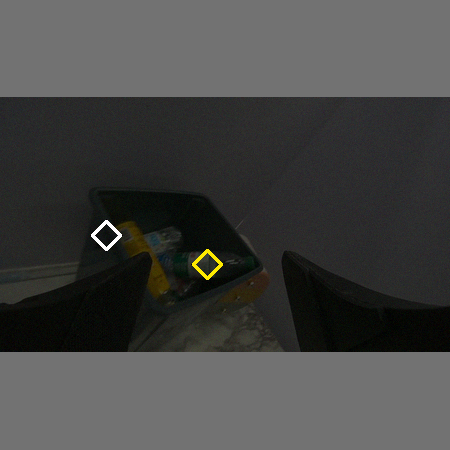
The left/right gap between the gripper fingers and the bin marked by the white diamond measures 0.18 m to the left.
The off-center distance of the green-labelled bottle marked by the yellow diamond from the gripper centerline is 0.04 m to the left.
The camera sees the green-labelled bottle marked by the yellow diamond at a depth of 0.53 m.
